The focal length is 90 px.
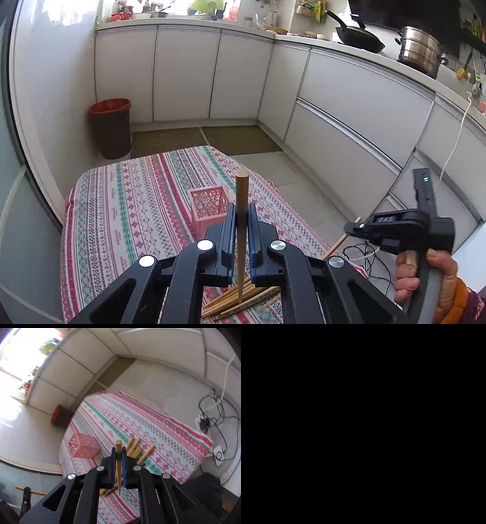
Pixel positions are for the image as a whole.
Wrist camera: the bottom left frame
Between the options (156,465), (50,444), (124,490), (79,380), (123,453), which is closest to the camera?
(123,453)

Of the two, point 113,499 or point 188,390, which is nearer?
point 113,499

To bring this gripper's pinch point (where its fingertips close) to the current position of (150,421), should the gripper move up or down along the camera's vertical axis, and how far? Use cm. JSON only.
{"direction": "up", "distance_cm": 5.4}

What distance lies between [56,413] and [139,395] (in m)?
1.069

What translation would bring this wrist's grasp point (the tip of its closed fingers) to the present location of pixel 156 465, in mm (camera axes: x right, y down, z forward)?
(100, 65, 88)

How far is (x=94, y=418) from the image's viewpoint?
43.9 centimetres

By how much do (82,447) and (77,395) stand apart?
1.089 metres

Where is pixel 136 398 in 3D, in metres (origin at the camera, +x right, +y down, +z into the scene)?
(0.129, -0.224, 0.672)

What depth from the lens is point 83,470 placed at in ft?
1.250

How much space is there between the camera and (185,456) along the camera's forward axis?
17.9cm

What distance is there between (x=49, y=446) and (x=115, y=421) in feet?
2.568

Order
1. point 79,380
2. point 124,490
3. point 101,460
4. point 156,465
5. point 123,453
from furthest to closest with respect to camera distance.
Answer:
point 79,380 → point 101,460 → point 124,490 → point 156,465 → point 123,453

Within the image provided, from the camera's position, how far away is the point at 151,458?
0.233 metres

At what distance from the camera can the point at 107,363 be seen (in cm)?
104.7

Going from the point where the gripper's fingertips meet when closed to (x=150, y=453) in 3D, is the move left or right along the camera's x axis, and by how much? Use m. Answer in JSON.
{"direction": "right", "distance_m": 0.087}

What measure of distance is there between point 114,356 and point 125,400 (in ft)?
3.603

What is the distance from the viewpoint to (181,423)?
0.722ft

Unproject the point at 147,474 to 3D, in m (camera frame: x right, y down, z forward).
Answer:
(0.024, 0.040, 0.068)

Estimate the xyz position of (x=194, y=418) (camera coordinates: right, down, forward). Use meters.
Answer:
(0.418, -0.049, 0.383)

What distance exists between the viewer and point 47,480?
389 millimetres

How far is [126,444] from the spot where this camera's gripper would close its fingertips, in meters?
0.167

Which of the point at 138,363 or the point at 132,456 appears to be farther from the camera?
the point at 138,363

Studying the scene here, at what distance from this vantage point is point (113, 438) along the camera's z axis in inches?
13.09

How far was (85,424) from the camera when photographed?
473mm

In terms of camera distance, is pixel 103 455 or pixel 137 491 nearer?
pixel 137 491

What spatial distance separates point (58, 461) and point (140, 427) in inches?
31.21

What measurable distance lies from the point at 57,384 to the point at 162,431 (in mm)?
1221
